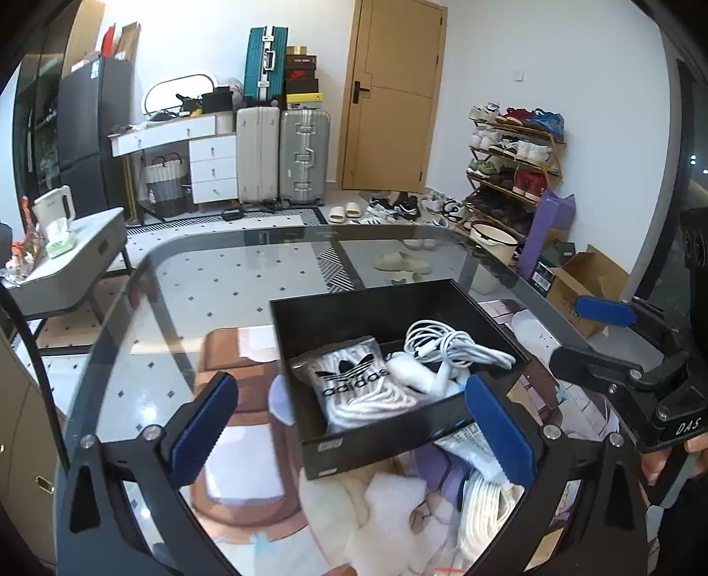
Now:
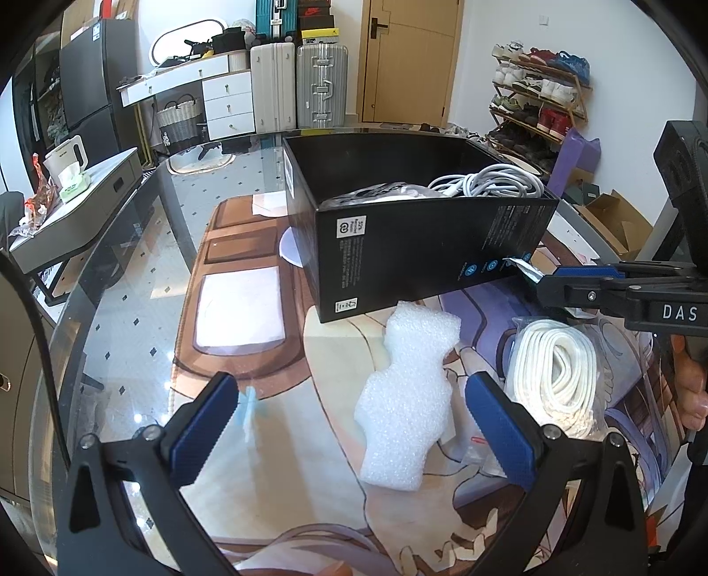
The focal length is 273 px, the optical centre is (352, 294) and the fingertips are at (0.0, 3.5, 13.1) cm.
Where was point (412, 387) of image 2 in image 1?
[386, 536]
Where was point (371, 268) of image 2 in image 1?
[348, 452]
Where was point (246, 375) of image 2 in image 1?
[256, 523]
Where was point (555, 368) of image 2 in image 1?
[502, 510]
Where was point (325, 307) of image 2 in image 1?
[310, 473]
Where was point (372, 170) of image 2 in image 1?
[352, 321]
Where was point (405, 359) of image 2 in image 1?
[381, 515]
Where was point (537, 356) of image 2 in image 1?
[485, 505]
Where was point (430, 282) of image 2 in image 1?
[403, 447]
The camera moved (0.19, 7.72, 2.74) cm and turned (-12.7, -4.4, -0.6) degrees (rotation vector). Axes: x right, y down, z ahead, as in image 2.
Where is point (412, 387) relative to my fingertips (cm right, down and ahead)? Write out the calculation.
Match in image 1: (386, 536)
Lens distortion: too large to triangulate
Estimated depth: about 11.1 cm
Right of the camera: about 2.6 cm
Down from the camera: about 4.0 cm
Offset = (right, down, depth) - fingertips = (2.6, 4.0, 11.1) - (0.0, 3.5, 13.1) = (2.6, 0.5, -2.0) cm
Between the fingers? maybe
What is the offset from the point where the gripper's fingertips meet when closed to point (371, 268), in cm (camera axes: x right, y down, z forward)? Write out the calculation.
Match in image 1: (348, 452)
Lens distortion: too large to triangulate
Estimated depth: about 13.6 cm
Right of the camera = (x - centre x) * depth / focal length = (371 - 352) * 13.6 / 273 = 0.9 cm
Down from the camera = (y - centre y) * depth / focal length = (268 - 294) * 13.6 / 273 = -1.3 cm
Offset = (right, down, depth) - fingertips = (0.9, -1.3, 13.6) - (0.0, 3.5, 13.1) = (0.9, -4.8, 0.5) cm
Between the fingers? no
